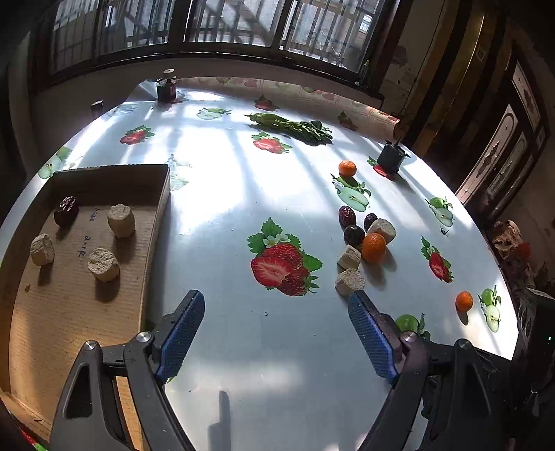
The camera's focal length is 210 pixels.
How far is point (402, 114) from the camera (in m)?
1.15
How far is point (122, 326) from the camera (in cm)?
12.7
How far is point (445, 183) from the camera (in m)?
1.27
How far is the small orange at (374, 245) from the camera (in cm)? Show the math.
Actual size ≈ 3.4 cm
Opposite edges: (374, 232), (374, 263)
Size in pixels = 263 − 232 = 31 px
Distance from the camera = focal length × actual size ÷ size in pixels = 210 × 3.4 ÷ 31 = 23.0 cm
